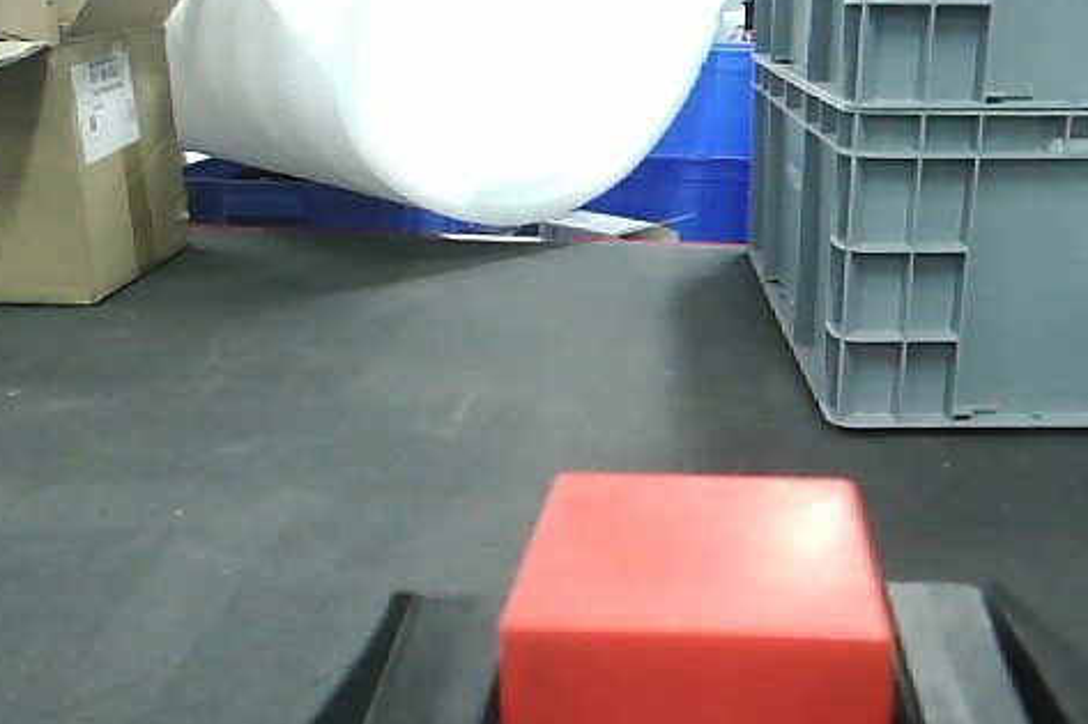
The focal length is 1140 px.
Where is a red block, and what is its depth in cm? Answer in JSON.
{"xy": [695, 628], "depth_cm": 9.1}
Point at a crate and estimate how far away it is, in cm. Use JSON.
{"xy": [971, 267], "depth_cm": 78.5}
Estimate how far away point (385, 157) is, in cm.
115.9
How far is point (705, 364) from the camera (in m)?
0.97
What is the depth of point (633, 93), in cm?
138.1
